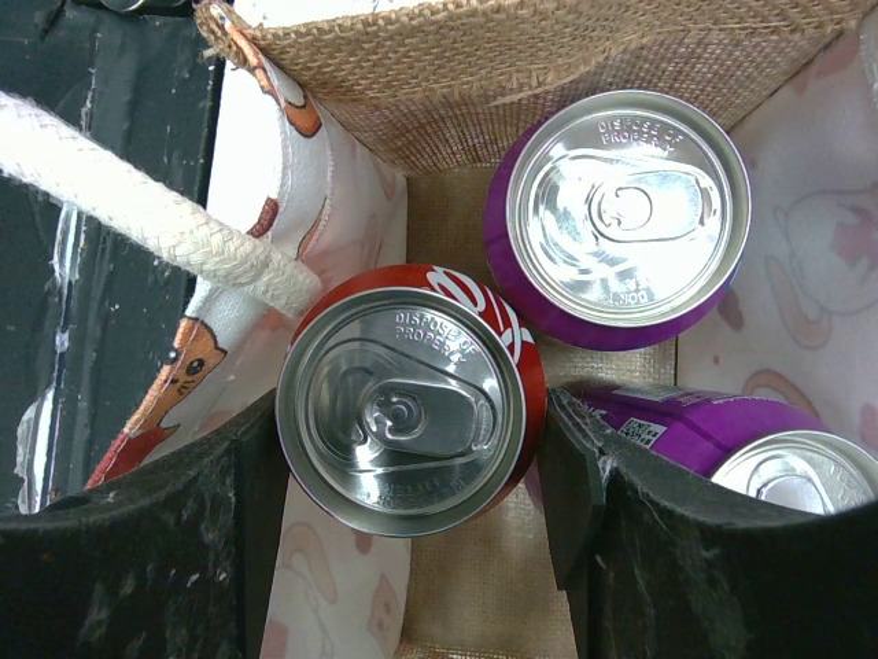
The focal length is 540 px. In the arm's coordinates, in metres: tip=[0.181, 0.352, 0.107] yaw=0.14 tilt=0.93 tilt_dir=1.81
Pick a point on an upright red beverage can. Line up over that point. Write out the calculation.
Upright red beverage can: pixel (405, 404)
Where the gripper would land: (416, 398)
Offset right in the picture ≈ 0.003 m
Offset up in the picture ≈ 0.002 m
Picture right, in the arm's axes = (cos(yaw), sin(yaw)) = (cos(0.14), sin(0.14)) = (0.990, 0.140)
Picture up, in the arm's axes = (-sin(yaw), cos(yaw)) = (-0.140, 0.990)
Move = offset right * picture right + offset up * picture up = 0.003 * (0.990, 0.140) + 0.002 * (-0.140, 0.990) = (0.003, 0.002) m
Goal = tip + move = (0.181, 0.352) + (0.003, 0.002) = (0.184, 0.354) m
Length of the move = sqrt(0.003^2 + 0.002^2) = 0.004 m
Lined up to begin with (within 0.02 m)? 0.004 < 0.02, so yes
